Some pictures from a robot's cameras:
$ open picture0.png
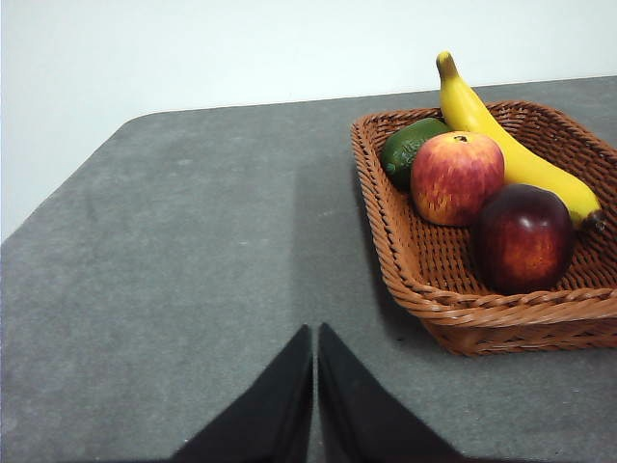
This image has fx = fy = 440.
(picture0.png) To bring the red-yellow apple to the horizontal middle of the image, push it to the left.
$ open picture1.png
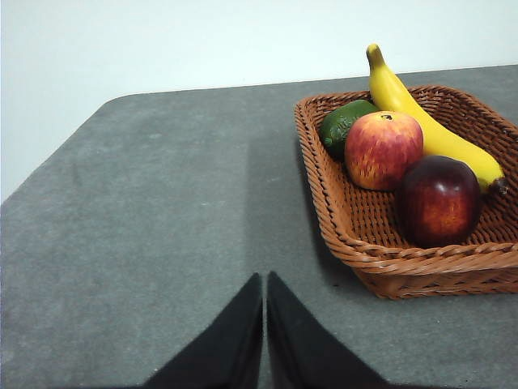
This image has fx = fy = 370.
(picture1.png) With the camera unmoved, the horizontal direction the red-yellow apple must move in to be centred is left.
